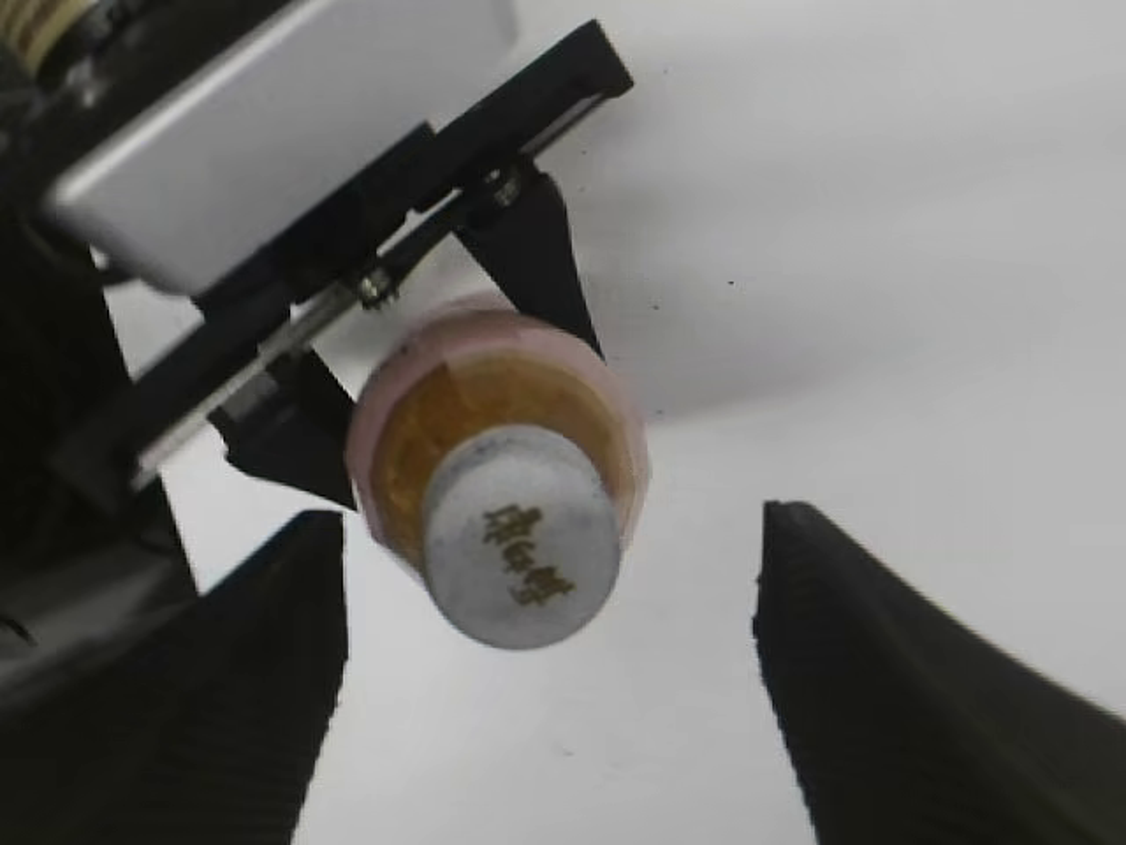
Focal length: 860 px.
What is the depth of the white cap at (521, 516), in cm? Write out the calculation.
Actual size ≈ 3.1 cm
Edge pixels: (521, 426), (521, 648)
Size in the image = 648 − 426 = 222 px
Distance from the camera = focal length × actual size / size in the image = 860 × 3.1 / 222 = 12.0 cm
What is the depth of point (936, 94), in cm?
33.0
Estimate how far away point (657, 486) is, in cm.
34.2
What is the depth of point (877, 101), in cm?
33.0
